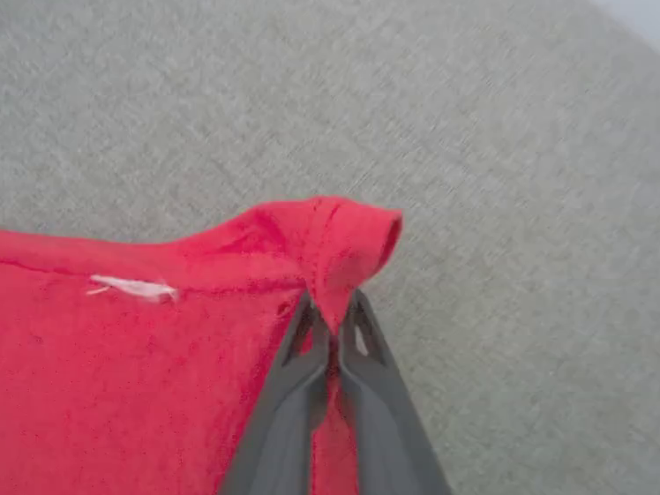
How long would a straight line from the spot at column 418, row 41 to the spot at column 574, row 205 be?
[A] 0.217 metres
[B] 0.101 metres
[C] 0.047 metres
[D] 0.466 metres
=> B
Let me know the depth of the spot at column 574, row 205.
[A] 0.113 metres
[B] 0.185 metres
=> B
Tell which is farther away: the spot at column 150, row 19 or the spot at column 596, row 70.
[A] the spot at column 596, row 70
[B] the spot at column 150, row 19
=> A
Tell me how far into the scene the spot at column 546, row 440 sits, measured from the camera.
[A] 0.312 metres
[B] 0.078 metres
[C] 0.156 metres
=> C
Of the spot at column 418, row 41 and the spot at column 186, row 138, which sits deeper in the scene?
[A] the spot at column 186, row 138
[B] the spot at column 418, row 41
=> B
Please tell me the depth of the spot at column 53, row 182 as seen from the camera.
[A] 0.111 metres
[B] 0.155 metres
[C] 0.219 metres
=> B
